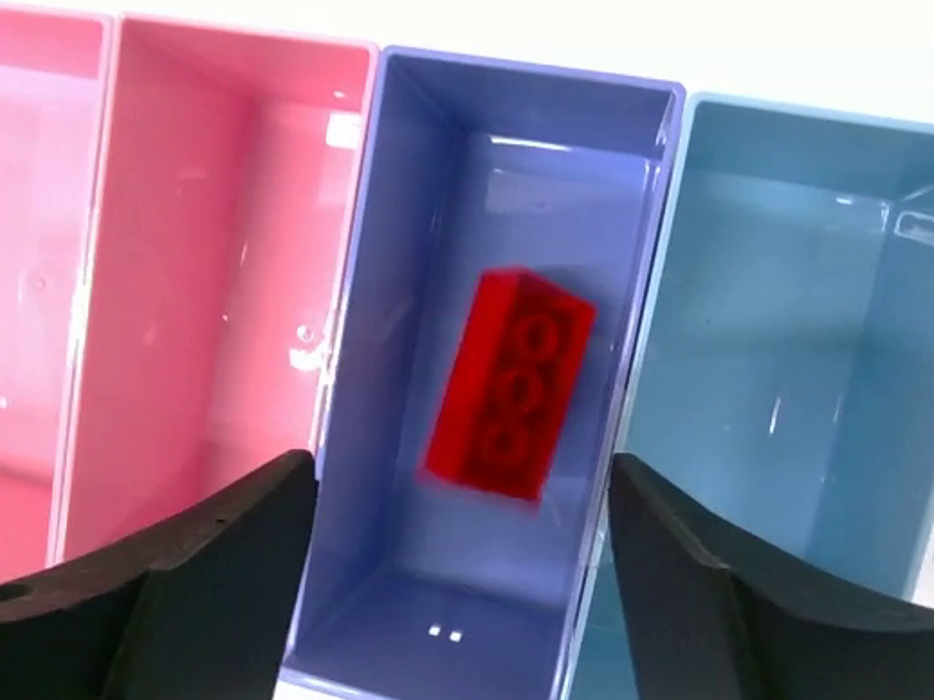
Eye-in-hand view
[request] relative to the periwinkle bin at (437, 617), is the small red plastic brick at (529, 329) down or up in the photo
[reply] Up.
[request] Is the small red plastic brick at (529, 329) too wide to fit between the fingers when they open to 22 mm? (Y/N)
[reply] Y.
